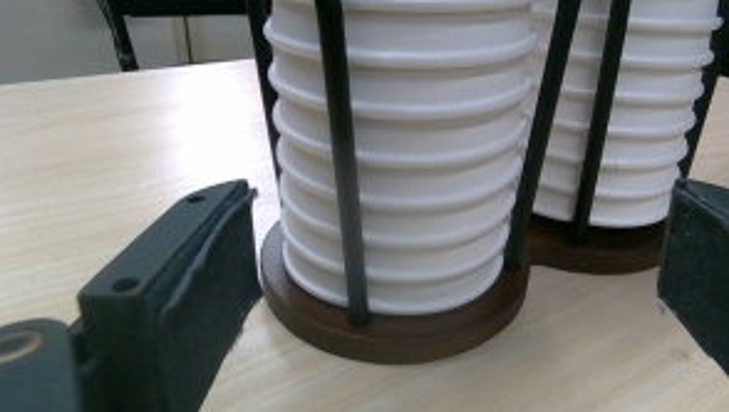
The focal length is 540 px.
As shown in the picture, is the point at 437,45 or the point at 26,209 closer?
the point at 437,45

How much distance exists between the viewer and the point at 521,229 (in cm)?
19.9

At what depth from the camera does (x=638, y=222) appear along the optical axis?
218 mm

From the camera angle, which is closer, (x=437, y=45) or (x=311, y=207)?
(x=437, y=45)

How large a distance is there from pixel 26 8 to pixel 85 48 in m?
0.148

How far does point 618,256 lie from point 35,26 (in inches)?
59.34

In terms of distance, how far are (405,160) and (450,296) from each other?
56mm

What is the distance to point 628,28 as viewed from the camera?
0.184 metres

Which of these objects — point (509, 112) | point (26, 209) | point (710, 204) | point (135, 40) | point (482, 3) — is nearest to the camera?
point (710, 204)

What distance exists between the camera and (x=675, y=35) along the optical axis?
0.185 m

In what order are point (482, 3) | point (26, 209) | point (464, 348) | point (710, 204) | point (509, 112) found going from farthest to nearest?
point (26, 209), point (464, 348), point (509, 112), point (482, 3), point (710, 204)

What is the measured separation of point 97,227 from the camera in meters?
0.254

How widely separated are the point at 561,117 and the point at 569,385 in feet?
0.327

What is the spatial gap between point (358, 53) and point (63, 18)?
1.482 meters

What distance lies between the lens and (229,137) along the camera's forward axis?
34.7cm

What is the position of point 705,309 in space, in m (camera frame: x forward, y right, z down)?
(0.086, 0.057, 0.017)

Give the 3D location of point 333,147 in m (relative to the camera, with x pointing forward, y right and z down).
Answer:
(0.151, -0.008, -0.016)

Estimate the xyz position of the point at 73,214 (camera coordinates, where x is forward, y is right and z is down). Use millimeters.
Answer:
(263, -136, 4)

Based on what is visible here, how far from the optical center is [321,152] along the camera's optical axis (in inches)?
6.34

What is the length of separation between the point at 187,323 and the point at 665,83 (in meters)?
0.192

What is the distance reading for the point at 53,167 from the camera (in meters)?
0.306

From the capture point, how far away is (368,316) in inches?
7.11

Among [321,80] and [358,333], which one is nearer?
[321,80]
